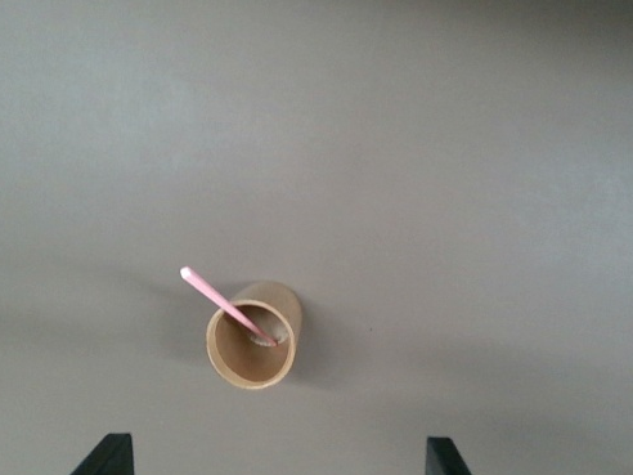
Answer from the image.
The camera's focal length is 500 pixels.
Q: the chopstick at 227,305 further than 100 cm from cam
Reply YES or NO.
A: NO
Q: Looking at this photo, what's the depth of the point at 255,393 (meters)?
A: approximately 0.579 m
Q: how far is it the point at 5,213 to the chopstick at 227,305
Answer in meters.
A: approximately 0.316 m
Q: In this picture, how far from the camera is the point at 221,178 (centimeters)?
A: approximately 55.6 cm
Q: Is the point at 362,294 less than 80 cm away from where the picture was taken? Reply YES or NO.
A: YES
